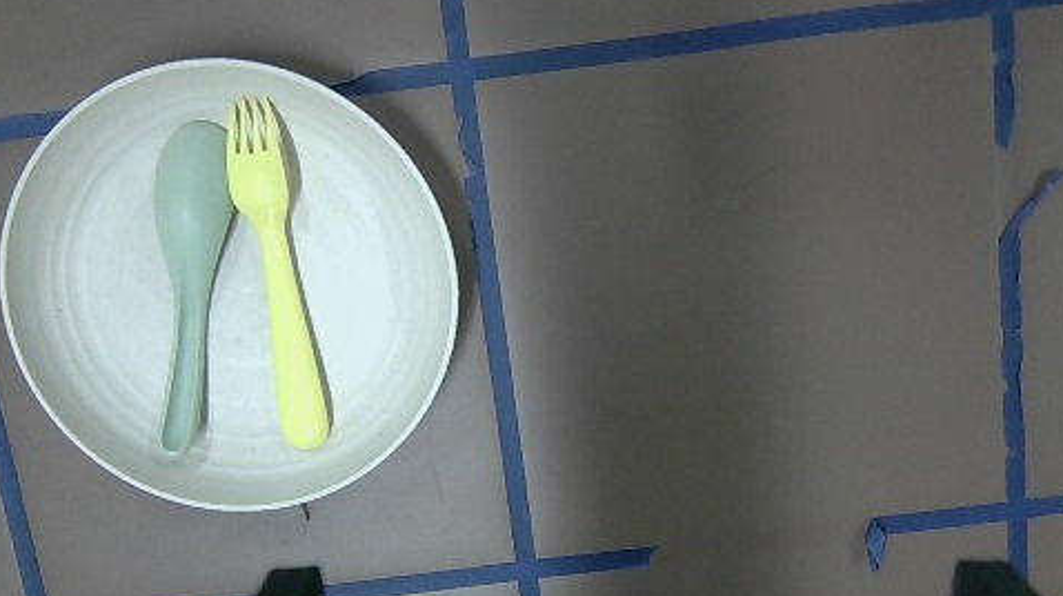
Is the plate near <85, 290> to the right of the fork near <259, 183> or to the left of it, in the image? Left
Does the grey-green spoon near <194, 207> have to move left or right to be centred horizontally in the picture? Right
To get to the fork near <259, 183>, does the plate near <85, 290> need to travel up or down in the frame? Up
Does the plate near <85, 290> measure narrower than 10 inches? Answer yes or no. Yes
